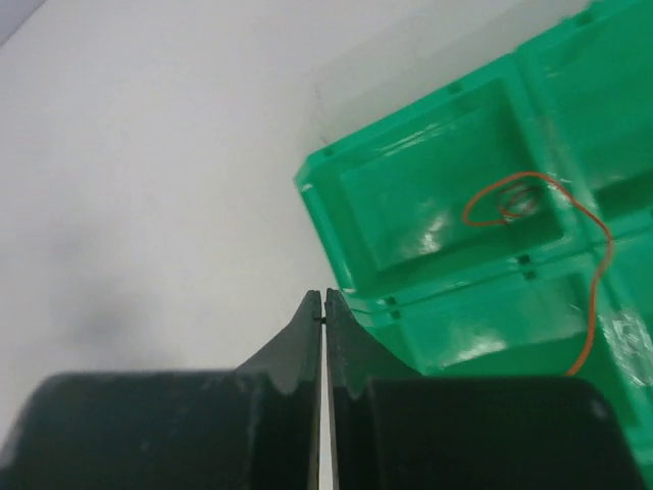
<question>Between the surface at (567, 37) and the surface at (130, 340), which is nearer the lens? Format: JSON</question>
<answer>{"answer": "surface at (567, 37)"}</answer>
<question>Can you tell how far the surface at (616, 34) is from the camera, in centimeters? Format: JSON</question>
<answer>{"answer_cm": 22.6}</answer>
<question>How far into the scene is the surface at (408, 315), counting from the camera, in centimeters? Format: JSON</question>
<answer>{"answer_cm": 27.2}</answer>
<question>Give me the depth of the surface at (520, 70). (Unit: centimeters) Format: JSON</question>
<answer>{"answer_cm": 22.2}</answer>
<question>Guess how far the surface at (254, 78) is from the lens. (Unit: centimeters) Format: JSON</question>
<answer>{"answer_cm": 36.6}</answer>
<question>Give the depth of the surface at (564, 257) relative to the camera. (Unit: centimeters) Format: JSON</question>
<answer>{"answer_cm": 23.0}</answer>
